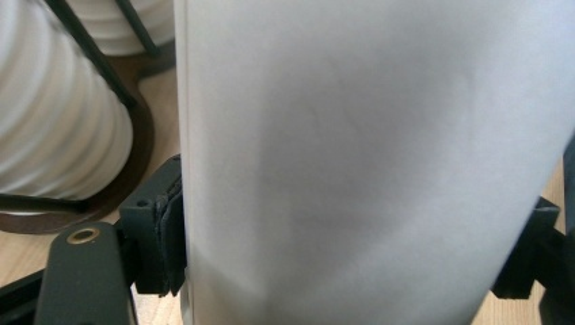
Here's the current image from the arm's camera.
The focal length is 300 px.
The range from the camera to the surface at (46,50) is 10.1 cm.
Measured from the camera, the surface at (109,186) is 15.9 cm away.
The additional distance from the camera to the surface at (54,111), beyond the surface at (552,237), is 4.7 cm.
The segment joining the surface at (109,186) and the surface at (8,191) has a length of 4.8 cm.
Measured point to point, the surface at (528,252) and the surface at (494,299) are 14.8 cm apart.
